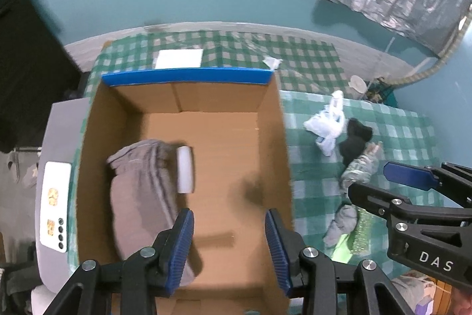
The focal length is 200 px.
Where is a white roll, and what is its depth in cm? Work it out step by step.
Pixel: (185, 169)
Edge pixels: (184, 146), (185, 193)
Apparent size = sqrt((185 - 184)^2 + (193 - 146)^2) = 47 px
Real size ≈ 6.8 cm
Depth = focal length * real size / apparent size = 200 * 6.8 / 47 = 28.9 cm
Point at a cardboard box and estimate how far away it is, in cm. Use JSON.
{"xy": [226, 113], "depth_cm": 32.8}
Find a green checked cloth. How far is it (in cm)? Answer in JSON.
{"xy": [400, 137], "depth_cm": 35.0}
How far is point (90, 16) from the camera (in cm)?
58.0
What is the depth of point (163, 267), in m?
0.07
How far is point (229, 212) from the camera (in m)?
0.29
